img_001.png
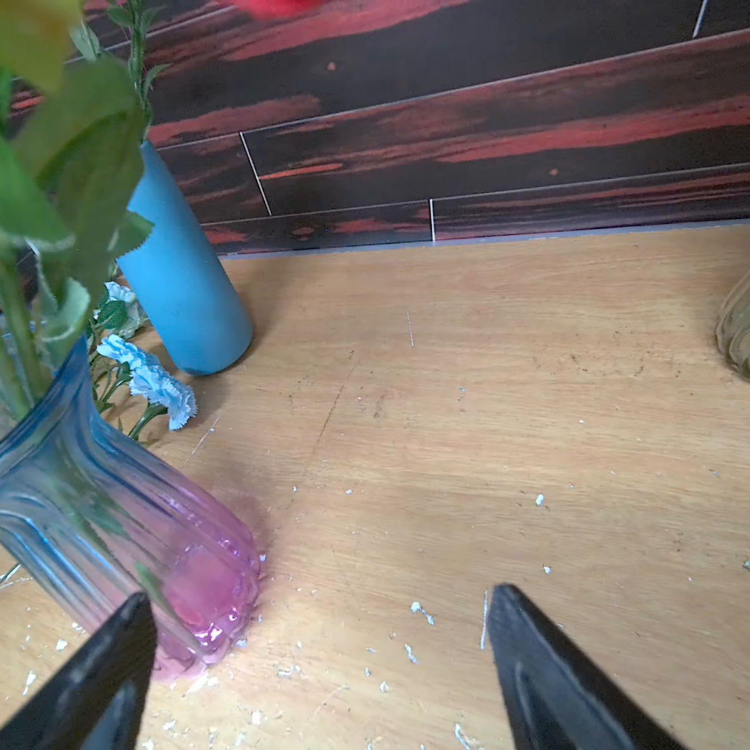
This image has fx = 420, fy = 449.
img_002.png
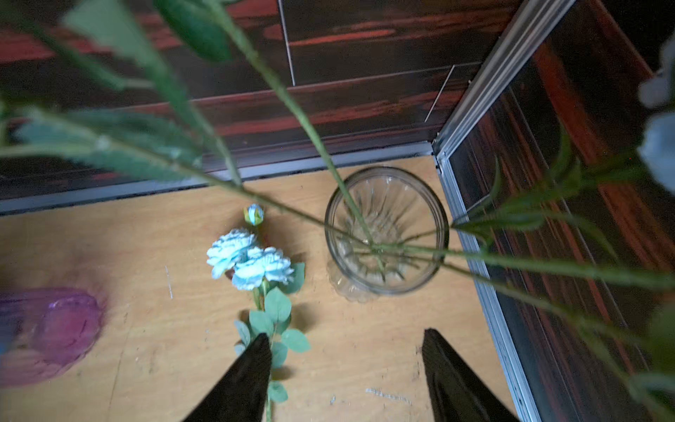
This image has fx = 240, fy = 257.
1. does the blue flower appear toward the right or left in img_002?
left
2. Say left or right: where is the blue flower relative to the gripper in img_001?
left
